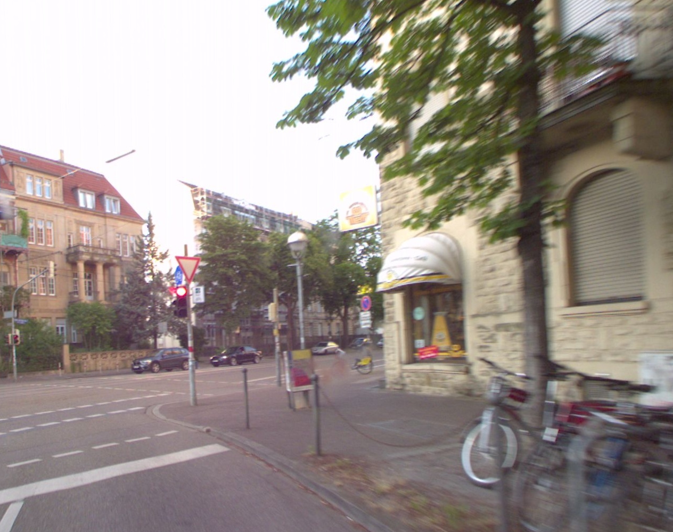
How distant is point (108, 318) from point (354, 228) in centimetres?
2891

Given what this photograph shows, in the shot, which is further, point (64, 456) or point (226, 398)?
point (226, 398)

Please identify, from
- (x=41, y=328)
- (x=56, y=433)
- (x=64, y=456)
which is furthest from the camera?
(x=41, y=328)

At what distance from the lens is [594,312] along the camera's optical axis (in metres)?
9.14

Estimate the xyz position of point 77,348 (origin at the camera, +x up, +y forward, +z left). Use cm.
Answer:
(-615, 3726, 2047)

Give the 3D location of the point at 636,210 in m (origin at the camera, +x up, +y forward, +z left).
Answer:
(0.71, 9.11, -4.20)

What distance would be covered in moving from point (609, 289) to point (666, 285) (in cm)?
94

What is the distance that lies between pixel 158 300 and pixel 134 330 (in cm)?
325

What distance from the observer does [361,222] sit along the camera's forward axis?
550 inches

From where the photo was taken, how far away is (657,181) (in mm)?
8645

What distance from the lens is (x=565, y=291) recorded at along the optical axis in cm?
975

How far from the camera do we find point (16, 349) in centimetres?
3094

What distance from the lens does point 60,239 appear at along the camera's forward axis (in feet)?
130

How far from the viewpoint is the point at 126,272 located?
42172 mm

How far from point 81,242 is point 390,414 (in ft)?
131

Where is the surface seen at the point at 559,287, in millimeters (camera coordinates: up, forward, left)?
(-421, 9833, -3551)

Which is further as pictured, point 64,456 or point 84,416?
point 84,416

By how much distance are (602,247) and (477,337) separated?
270 cm

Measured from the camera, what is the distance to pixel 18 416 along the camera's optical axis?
35.3ft

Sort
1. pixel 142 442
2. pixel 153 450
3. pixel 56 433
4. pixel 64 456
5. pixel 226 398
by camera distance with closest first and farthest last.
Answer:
1. pixel 64 456
2. pixel 153 450
3. pixel 142 442
4. pixel 56 433
5. pixel 226 398

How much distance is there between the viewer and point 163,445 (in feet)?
24.3

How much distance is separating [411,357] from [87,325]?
97.6ft

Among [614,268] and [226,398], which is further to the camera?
[226,398]
